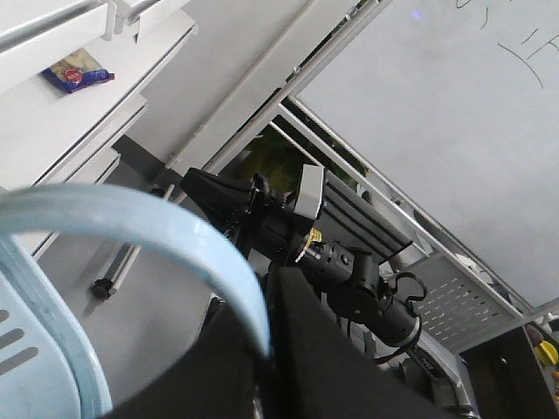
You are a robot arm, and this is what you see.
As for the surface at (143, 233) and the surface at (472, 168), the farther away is the surface at (472, 168).
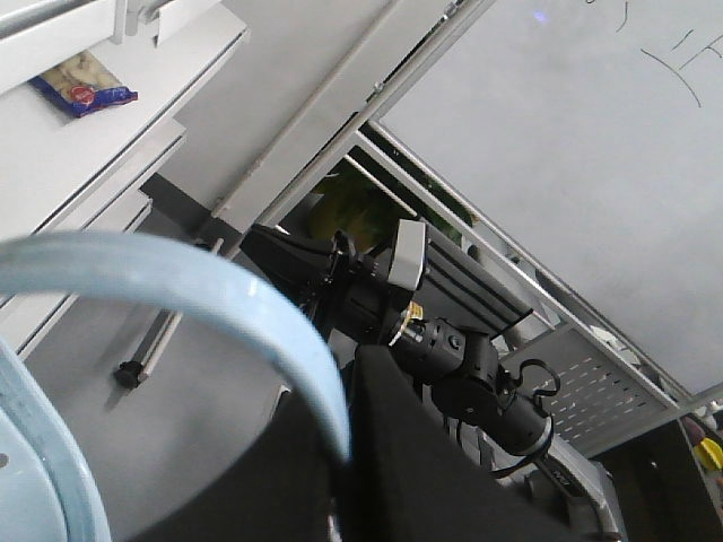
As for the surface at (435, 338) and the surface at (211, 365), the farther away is the surface at (211, 365).
